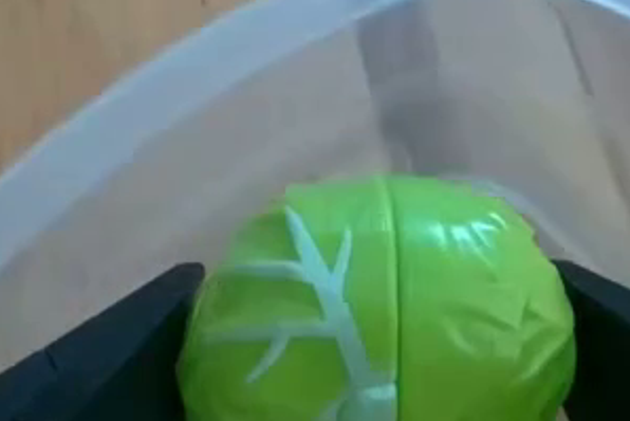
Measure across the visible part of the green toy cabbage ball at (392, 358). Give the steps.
Actual size ≈ 4.7 cm
Edge pixels: (181, 379), (570, 342)
Apparent size = √((570 − 181)² + (379 − 342)²) = 391 px
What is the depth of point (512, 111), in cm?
14.1
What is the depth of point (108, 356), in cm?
7.3
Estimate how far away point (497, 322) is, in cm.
7.7
